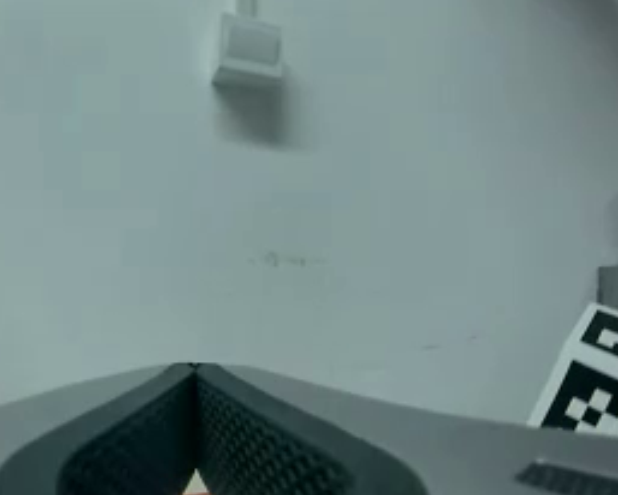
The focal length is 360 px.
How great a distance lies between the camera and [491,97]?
2.323 ft

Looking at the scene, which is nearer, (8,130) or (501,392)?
(8,130)

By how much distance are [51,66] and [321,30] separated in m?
0.398

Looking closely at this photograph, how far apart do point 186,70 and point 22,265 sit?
12.40 inches

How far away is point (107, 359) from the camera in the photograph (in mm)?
366

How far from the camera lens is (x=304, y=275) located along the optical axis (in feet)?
1.600

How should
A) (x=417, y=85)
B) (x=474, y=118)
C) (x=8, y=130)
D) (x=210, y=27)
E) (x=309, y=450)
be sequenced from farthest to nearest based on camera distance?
(x=474, y=118), (x=417, y=85), (x=210, y=27), (x=8, y=130), (x=309, y=450)

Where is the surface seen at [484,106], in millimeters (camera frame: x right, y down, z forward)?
(358, -262, 692)

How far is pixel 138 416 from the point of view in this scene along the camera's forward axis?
78 mm

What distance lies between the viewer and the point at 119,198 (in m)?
0.371

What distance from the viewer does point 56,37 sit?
1.065 feet

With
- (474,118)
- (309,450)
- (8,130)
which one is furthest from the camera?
(474,118)

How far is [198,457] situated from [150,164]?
36.1cm

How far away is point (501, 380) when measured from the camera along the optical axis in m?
0.698

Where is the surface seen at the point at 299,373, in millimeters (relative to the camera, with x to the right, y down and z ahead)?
(-8, 166, 483)

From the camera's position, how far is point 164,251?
1.307 ft

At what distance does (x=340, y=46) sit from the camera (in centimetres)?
52.6

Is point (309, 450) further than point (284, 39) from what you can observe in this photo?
No

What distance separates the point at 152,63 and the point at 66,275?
28.4 centimetres

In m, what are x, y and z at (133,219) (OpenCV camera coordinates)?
(-0.198, -0.028, 0.380)

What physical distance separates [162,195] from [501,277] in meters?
0.621

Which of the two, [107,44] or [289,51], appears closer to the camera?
[107,44]

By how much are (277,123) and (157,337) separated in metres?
0.314
